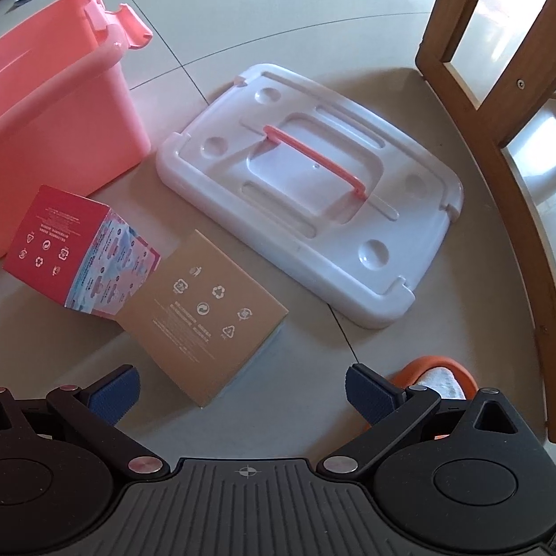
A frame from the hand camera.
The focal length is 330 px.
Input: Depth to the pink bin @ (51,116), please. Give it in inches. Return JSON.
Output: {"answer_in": 7.5}
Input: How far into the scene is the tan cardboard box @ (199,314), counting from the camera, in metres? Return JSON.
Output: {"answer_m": 0.174}
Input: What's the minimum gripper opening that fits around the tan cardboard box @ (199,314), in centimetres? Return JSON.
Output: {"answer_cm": 7.1}
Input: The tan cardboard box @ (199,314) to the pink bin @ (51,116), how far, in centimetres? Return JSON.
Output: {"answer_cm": 18.6}
